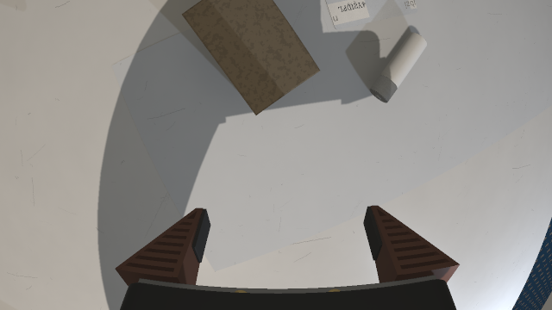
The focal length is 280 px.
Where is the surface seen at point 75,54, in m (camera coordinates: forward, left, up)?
(0.168, 0.157, 0.079)

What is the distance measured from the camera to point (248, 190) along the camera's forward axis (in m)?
0.226

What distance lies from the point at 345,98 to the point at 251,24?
12.1 cm

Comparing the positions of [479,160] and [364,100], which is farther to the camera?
[479,160]

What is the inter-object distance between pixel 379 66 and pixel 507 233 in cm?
37.3

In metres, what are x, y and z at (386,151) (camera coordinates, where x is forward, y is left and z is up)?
(0.238, -0.100, 0.003)

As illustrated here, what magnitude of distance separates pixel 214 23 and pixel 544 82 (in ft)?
1.453

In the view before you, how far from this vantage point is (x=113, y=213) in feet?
0.695

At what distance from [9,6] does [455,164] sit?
0.470 m

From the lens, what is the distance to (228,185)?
0.222 m

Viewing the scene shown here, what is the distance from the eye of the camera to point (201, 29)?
115 mm

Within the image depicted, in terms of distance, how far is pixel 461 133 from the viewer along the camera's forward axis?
0.249m

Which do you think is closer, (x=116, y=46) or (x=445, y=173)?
(x=116, y=46)

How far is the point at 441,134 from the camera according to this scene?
244mm

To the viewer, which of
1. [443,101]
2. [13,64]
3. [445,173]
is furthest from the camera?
[445,173]

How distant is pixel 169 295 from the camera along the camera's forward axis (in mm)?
87

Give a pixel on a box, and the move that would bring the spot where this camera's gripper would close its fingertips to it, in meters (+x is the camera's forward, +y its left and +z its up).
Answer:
(253,47), offset (-0.019, 0.016, 0.082)

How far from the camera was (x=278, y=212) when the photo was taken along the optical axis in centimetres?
23.7

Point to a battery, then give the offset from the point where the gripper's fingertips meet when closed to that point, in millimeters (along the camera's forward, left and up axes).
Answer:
(398, 67), offset (58, -92, 102)
